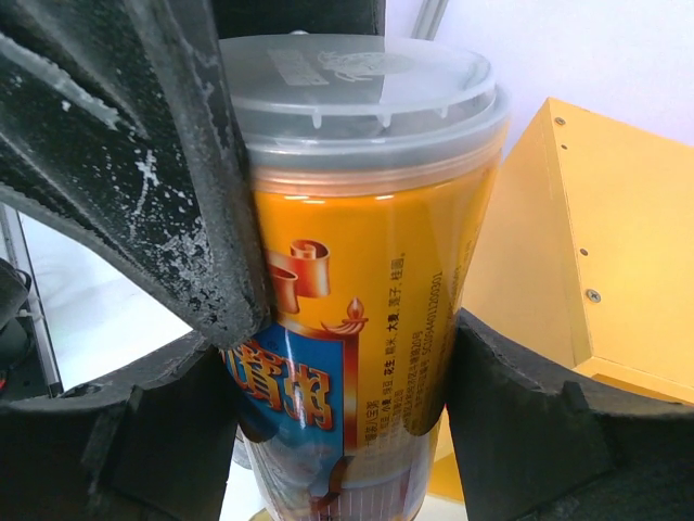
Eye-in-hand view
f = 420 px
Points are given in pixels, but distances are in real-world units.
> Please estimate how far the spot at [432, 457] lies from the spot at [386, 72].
roughly 4.3 inches
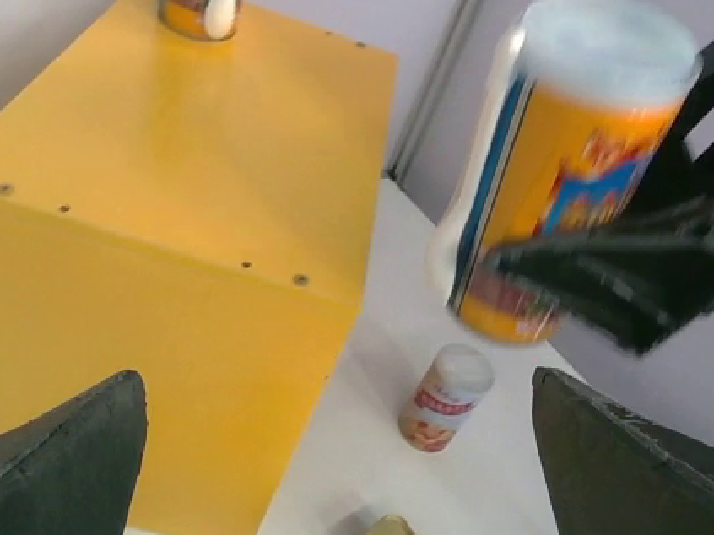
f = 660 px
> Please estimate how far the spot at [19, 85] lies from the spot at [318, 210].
roughly 16.8 inches
